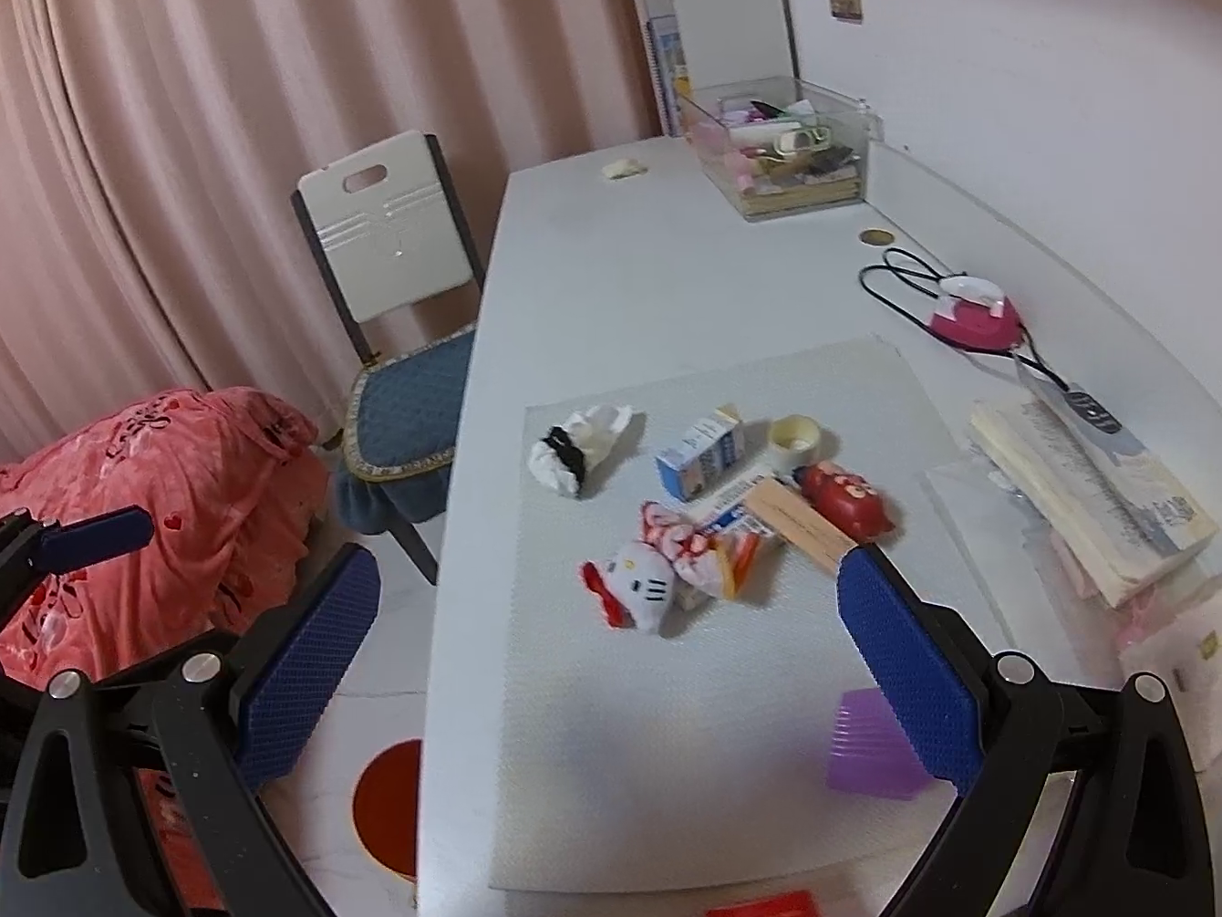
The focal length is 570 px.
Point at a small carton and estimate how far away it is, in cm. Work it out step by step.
Pixel: (712, 446)
Edges: (664, 486), (742, 424)
Apparent span = √((742 − 664)² + (486 − 424)²) = 100 px
Actual span ≈ 7.1 cm
Depth = focal length × actual span ÷ apparent span = 570 × 7.1 ÷ 100 = 40.5 cm
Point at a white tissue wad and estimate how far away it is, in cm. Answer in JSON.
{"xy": [595, 429], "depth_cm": 44.1}
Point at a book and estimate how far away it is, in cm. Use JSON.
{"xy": [1021, 433], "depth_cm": 31.6}
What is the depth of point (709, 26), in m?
0.751
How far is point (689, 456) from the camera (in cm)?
37.6
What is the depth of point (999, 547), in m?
0.290
